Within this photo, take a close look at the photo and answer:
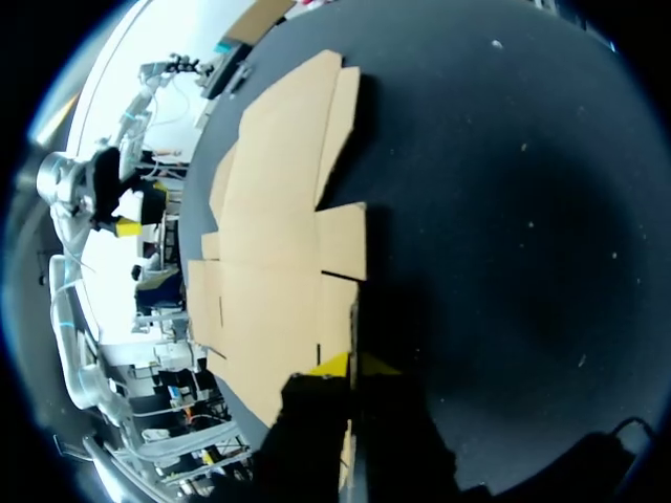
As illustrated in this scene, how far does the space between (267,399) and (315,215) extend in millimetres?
187

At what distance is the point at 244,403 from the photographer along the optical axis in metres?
0.228

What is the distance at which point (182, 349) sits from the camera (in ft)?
10.563

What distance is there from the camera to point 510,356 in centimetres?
7.3

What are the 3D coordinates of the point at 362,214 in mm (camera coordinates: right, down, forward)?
(6, -28, 111)

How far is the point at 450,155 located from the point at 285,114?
16.7 centimetres

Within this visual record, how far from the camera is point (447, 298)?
0.093 meters

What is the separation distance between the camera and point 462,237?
0.088 metres

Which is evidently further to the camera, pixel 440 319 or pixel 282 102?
pixel 282 102

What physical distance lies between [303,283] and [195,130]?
302.2cm

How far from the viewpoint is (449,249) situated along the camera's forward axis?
3.63 inches

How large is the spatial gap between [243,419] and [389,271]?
325mm

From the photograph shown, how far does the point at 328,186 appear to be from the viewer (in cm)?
13.6

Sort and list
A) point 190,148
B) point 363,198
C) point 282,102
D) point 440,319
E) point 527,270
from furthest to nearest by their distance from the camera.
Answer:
1. point 190,148
2. point 282,102
3. point 363,198
4. point 440,319
5. point 527,270

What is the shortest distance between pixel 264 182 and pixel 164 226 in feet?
5.602

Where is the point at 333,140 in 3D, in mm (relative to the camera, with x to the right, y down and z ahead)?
(-11, -86, 128)

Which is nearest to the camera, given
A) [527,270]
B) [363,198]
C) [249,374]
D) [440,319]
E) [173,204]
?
[527,270]

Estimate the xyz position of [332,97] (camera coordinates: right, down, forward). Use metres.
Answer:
(-0.014, -0.132, 0.131)

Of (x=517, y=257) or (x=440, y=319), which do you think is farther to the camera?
(x=440, y=319)

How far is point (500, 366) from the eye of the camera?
0.075 metres

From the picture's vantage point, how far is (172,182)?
1.261 metres

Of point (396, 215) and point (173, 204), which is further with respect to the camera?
point (173, 204)

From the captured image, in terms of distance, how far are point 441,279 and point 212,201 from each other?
0.328m
